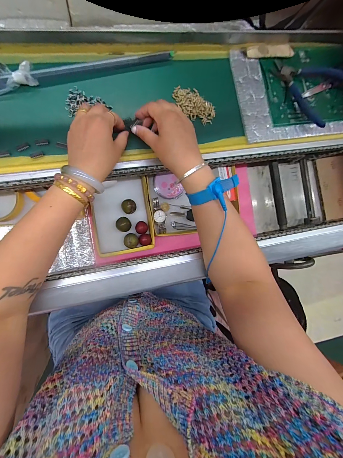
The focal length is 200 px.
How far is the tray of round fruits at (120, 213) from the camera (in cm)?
42.2
